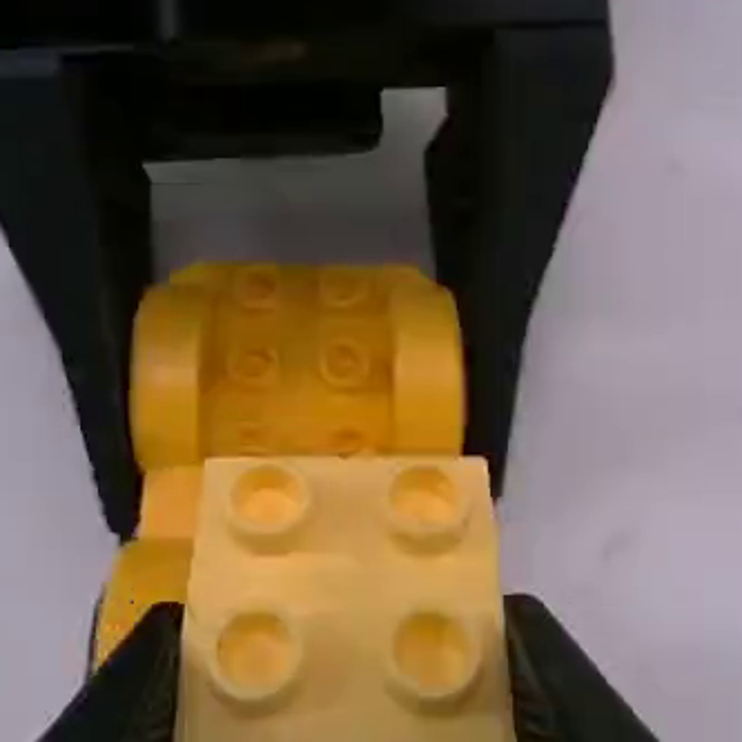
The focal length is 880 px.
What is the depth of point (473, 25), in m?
0.13
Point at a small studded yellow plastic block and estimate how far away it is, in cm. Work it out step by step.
Position in the image: (344, 687)
Endpoints: (183, 656), (504, 656)
Span in the image = 504 - 183 = 321 px
Actual span ~ 3.0 cm
Distance = focal length * actual span / span in the image = 880 * 3.0 / 321 = 8.2 cm
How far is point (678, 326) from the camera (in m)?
0.19
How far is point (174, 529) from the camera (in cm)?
13.5
